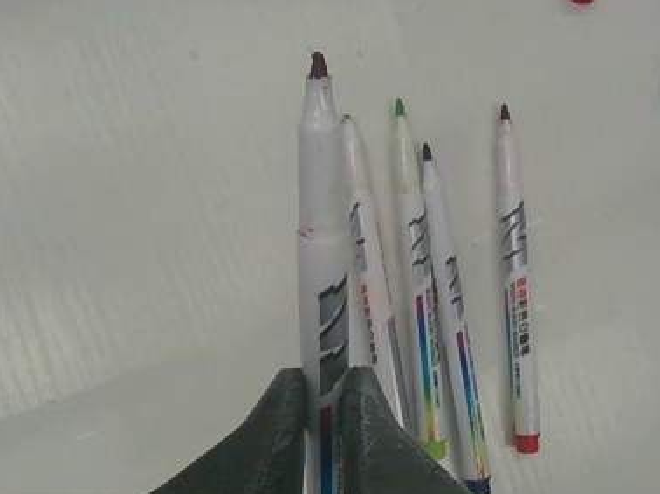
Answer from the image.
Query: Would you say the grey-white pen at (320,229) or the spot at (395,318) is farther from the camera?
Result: The spot at (395,318)
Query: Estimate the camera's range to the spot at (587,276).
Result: 26.9 cm
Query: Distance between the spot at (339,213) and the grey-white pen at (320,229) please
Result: 0.5 cm
